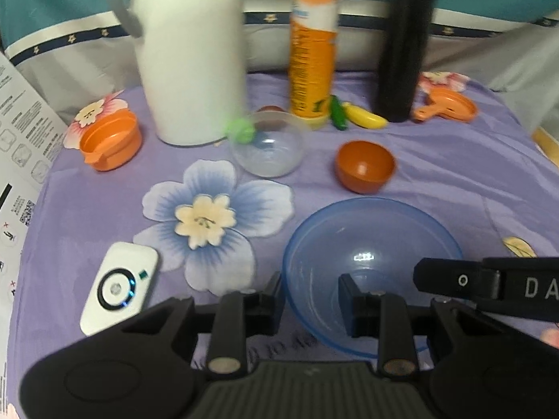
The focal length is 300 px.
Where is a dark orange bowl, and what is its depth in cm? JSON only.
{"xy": [364, 166], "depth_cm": 33.1}
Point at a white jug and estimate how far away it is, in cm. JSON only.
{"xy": [184, 18], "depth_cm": 24.1}
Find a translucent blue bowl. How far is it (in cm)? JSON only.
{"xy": [376, 240], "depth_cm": 17.1}
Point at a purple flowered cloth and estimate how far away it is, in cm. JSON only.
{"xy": [480, 175], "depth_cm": 35.4}
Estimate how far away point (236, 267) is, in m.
0.260
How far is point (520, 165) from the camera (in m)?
0.377
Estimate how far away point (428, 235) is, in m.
0.164
